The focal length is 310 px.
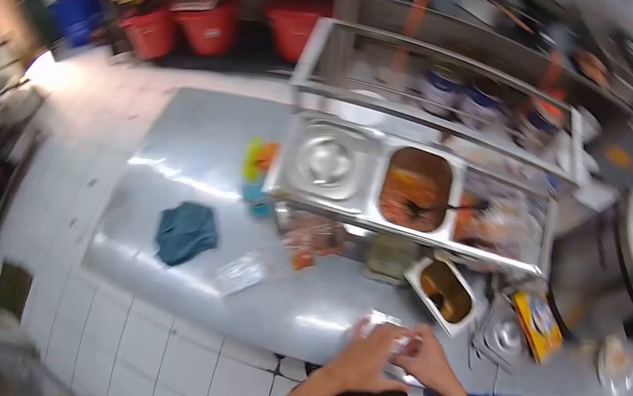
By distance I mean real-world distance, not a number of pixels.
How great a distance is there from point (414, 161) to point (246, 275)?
467mm

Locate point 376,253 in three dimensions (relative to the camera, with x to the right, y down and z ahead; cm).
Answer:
(13.9, 12.9, 71.4)

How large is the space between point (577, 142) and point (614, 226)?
0.216 m

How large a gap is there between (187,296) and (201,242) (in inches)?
5.87

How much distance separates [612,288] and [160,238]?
4.351 ft

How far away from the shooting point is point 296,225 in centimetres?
75.6

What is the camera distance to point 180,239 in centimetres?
73.3

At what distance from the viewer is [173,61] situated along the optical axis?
2.192 metres

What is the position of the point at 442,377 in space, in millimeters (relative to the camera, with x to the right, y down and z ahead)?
(195, 286, 411)

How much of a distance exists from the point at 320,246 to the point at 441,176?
0.332 metres

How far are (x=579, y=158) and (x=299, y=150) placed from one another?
0.597 m

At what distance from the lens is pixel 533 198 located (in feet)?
2.388

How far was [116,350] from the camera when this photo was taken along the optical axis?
130.0cm

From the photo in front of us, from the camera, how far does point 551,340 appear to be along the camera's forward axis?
0.592 m

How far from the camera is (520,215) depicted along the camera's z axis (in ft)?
2.249

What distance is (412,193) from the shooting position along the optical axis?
639 mm

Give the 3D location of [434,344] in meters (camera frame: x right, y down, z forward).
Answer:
(0.197, 0.249, 0.463)

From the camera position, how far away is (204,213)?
0.728m
